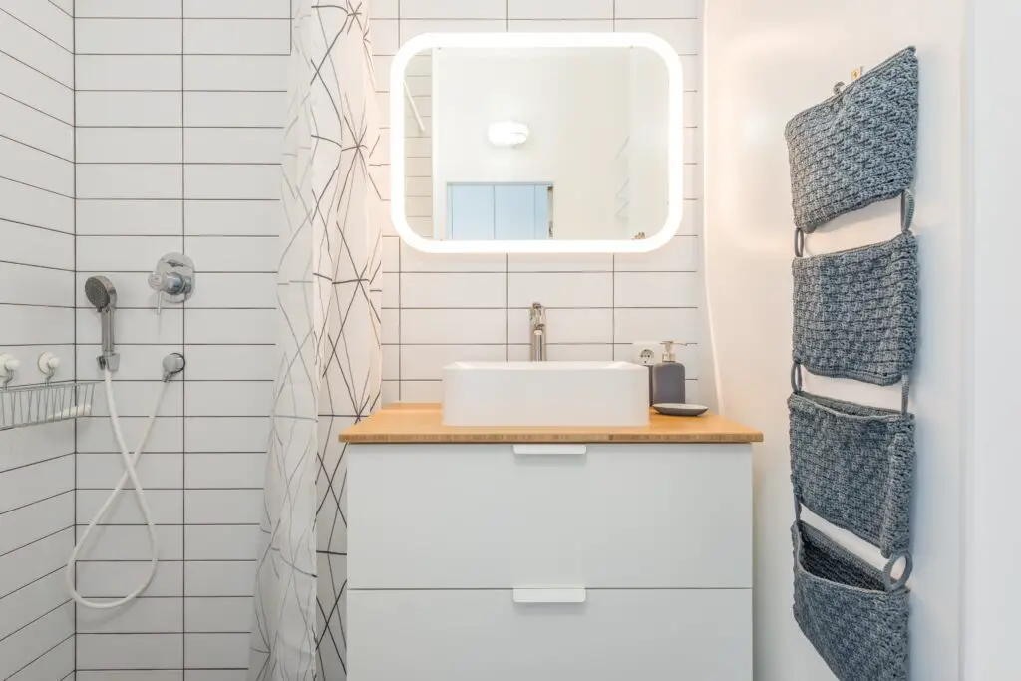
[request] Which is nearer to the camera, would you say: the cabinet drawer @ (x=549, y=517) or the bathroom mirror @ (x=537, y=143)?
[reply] It looks like the cabinet drawer is nearer.
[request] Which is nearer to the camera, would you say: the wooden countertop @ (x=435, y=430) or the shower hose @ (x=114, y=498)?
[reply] It looks like the wooden countertop is nearer.
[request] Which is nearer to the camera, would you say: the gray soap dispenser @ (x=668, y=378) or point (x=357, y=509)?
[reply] It looks like point (x=357, y=509) is nearer.
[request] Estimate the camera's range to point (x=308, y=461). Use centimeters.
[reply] About 159.8cm from the camera.
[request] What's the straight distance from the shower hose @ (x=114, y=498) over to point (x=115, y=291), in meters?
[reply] Approximately 0.541m.
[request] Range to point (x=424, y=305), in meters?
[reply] The depth is 1.950m.
